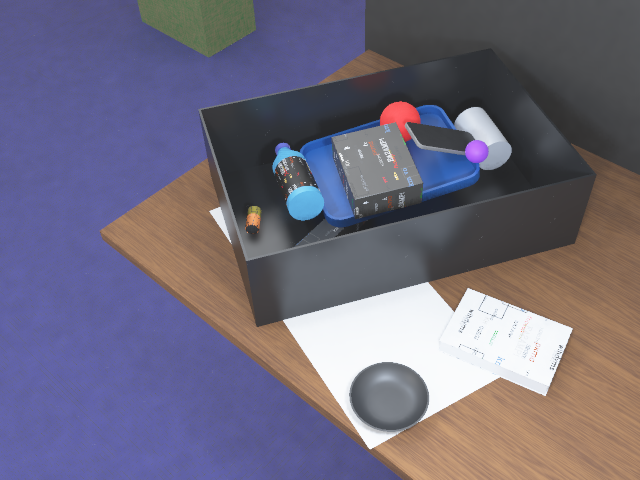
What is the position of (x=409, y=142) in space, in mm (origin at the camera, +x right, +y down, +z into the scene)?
(176, -192, 1469)

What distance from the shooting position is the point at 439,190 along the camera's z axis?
4.460 ft

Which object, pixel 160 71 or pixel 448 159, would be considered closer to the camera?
pixel 448 159

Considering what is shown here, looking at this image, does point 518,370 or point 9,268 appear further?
point 9,268

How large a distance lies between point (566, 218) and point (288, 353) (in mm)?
538

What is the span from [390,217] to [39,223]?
1.775 meters

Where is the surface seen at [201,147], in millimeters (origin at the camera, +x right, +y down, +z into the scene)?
(-480, -374, 3026)

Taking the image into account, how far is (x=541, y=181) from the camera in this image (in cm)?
142.8

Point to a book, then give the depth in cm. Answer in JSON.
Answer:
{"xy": [505, 341], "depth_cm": 119.5}

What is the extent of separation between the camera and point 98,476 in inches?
81.80

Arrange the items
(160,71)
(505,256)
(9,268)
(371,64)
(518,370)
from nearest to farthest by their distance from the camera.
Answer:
1. (518,370)
2. (505,256)
3. (371,64)
4. (9,268)
5. (160,71)

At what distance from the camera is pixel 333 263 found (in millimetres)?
1207

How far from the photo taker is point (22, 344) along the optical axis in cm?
239.2

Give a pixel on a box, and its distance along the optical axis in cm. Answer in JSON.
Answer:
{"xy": [376, 170], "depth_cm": 131.6}

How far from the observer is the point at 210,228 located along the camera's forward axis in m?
1.428

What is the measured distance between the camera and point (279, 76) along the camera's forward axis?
10.964ft

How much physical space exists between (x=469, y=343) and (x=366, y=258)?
21.3cm

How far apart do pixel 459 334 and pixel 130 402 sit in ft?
4.392

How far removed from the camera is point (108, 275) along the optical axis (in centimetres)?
257.8
